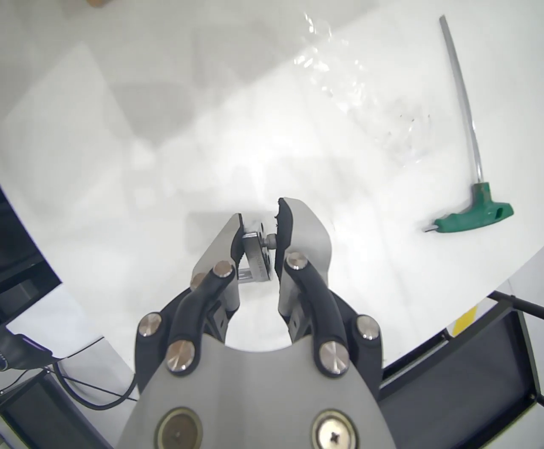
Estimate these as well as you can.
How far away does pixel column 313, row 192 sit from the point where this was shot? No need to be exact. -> Around 0.17m.
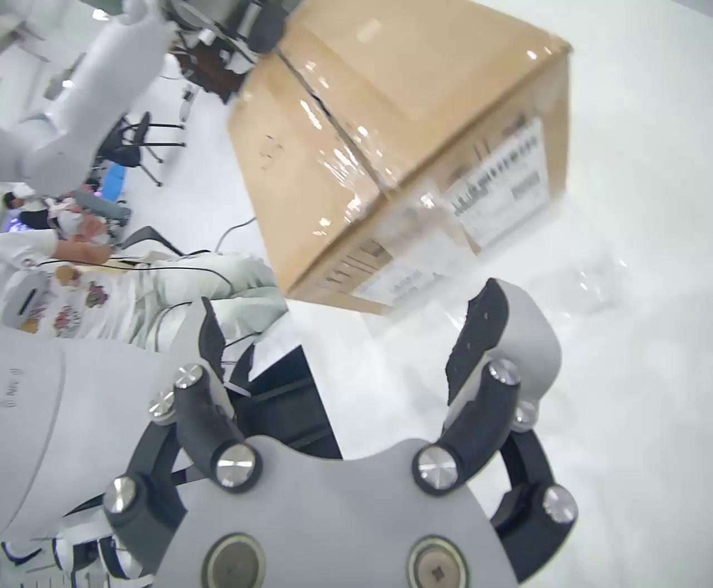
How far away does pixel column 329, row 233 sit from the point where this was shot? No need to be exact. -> Around 0.20m.
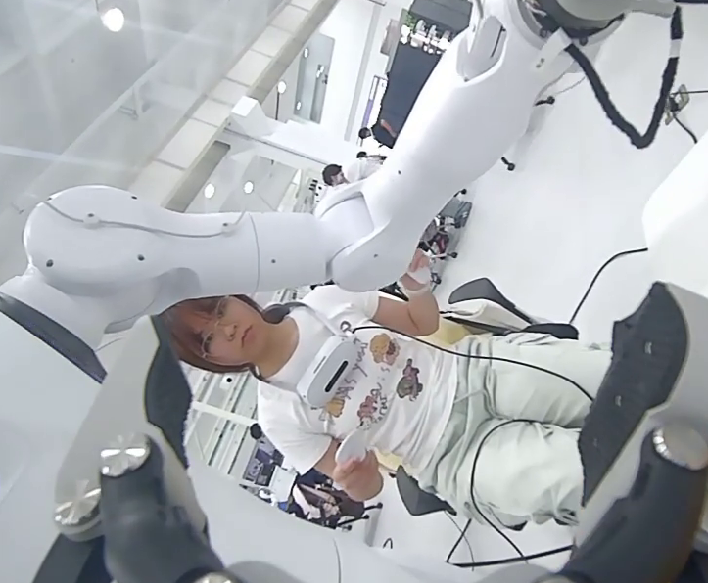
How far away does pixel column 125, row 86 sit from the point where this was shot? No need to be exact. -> Around 4.63m.
